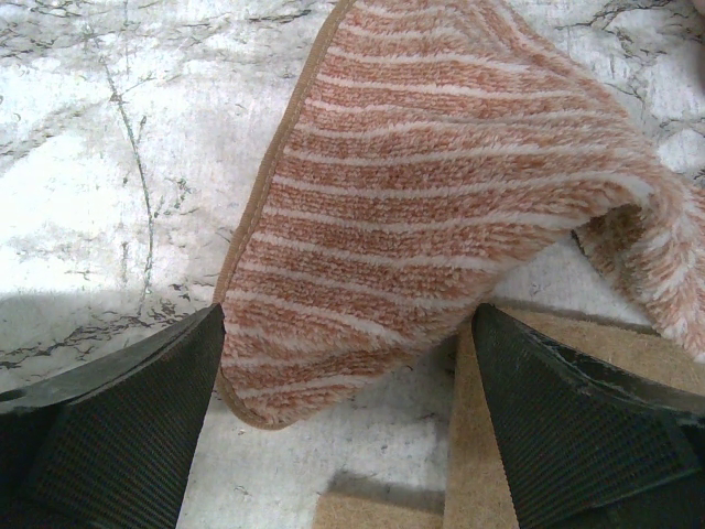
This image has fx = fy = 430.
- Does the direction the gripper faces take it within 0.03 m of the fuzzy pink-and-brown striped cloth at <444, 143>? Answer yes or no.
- No
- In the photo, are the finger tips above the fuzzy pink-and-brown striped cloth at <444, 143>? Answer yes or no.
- No.
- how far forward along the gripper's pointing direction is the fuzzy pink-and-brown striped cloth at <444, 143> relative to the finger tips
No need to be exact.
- The fuzzy pink-and-brown striped cloth at <444, 143> is 0.04 m ahead.
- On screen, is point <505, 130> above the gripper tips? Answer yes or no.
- Yes.
